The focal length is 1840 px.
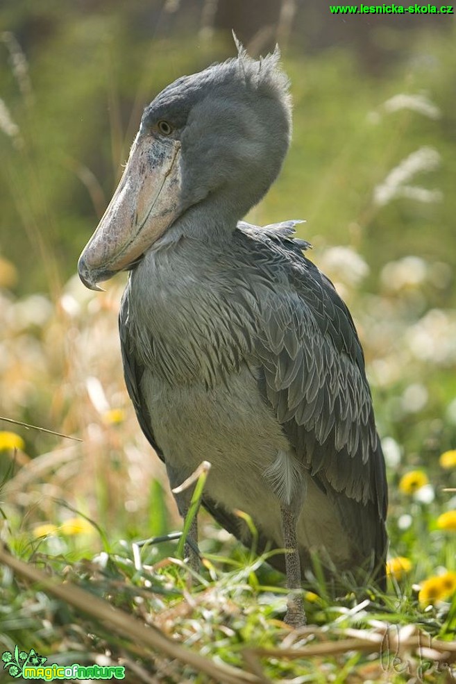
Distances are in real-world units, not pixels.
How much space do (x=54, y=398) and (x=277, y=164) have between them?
167 inches

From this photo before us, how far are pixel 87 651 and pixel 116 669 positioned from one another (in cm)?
12

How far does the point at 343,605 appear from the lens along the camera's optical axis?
6.87 m

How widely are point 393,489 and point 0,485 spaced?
420 centimetres

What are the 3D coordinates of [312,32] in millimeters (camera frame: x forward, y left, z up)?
(19937, -919, 3360)

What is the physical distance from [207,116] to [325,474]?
60.0 inches

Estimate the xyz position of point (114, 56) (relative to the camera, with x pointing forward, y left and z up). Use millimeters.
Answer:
(18531, 1141, 2878)

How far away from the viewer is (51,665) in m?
4.08

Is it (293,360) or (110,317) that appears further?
(110,317)

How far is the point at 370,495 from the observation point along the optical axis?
7.29 meters

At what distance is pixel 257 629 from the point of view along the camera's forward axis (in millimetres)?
4617

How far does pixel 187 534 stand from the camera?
5.32 metres

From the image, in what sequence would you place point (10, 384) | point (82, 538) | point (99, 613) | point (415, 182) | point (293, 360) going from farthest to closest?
point (415, 182)
point (10, 384)
point (82, 538)
point (293, 360)
point (99, 613)

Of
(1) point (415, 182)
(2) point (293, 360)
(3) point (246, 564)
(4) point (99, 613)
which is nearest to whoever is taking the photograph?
(4) point (99, 613)

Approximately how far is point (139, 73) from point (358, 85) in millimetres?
2266

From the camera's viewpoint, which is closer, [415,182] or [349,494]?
[349,494]

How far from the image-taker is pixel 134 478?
948 centimetres

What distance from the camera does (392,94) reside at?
15633mm

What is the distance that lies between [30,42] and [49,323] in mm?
7560

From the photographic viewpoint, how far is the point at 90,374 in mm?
9648

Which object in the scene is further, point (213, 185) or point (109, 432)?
point (109, 432)

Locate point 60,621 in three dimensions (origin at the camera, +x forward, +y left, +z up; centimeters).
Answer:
(427, 39, -65)

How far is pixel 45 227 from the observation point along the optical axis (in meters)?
11.6
